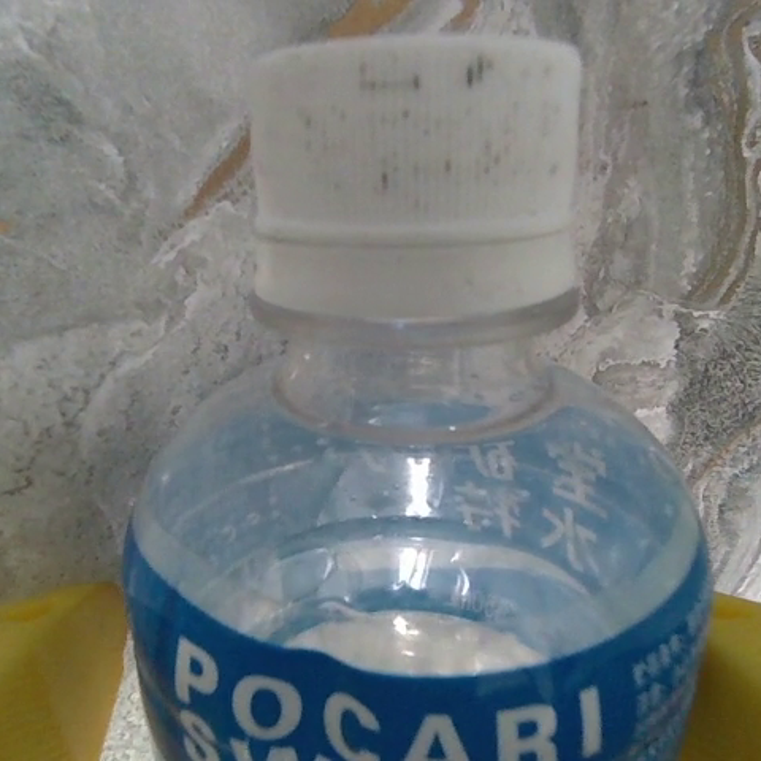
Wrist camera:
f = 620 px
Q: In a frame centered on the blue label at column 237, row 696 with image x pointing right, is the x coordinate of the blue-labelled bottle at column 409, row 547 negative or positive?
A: positive
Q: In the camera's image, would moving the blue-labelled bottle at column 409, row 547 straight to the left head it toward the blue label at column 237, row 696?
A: yes
